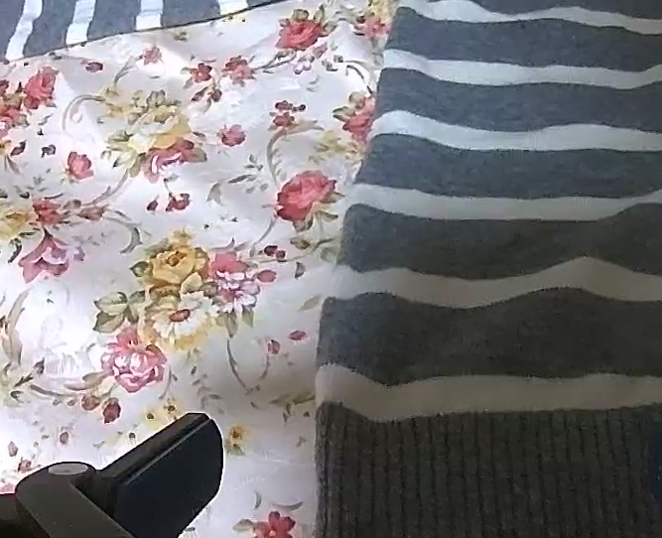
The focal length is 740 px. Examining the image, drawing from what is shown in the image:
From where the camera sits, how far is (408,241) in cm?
24.2

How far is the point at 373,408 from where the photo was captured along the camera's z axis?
199mm

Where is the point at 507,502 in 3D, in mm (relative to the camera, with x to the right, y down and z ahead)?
(44, 60, 179)

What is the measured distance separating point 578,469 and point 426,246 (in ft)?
0.30

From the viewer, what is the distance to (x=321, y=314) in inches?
8.89

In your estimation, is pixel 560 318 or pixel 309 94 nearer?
pixel 560 318

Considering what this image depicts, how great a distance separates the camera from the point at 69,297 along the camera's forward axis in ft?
0.85

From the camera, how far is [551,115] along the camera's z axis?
0.28m

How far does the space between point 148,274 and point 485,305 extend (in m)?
0.12

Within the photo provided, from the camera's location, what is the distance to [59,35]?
14.36 inches

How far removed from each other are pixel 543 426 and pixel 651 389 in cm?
3.3

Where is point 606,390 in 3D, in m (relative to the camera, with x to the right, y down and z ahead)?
(0.076, 0.034, 0.192)

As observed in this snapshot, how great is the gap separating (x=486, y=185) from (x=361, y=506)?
0.13 metres

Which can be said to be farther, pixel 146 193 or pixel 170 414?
pixel 146 193

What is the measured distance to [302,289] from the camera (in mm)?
248

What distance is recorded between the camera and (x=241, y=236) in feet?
0.89

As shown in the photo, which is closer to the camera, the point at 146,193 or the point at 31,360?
the point at 31,360
